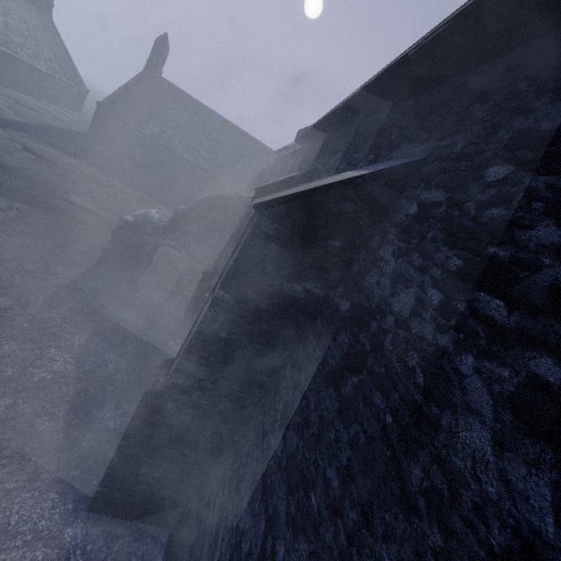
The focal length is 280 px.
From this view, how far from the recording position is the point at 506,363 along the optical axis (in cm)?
124

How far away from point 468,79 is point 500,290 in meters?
2.30

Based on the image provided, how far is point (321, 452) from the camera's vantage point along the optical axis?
2.03m

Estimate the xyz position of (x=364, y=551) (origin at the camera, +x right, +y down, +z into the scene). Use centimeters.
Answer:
(42, 137, 142)

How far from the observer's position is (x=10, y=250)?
7617 mm

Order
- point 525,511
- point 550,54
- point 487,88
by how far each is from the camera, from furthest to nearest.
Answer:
point 487,88 → point 550,54 → point 525,511

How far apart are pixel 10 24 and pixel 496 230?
4449 cm

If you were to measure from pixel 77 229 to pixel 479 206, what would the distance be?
12.6 metres

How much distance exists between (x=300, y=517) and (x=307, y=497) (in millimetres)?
130

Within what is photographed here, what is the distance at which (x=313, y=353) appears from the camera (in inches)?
110

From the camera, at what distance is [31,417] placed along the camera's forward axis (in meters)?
4.51

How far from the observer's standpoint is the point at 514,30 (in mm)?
2078

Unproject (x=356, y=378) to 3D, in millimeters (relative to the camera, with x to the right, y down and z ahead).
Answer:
(559, 720, 2066)

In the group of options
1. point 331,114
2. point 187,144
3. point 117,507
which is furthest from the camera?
point 187,144

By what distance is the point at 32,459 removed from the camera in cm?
407

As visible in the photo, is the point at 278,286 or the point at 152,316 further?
the point at 152,316

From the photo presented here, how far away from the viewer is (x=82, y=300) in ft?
24.4

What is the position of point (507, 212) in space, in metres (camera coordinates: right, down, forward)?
(1.28, -0.38, 1.58)

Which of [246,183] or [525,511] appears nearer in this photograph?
[525,511]

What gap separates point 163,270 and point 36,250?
4002 mm

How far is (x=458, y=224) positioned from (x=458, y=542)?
5.46 feet

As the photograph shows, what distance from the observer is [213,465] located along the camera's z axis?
3.81 meters

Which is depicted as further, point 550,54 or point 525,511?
point 550,54
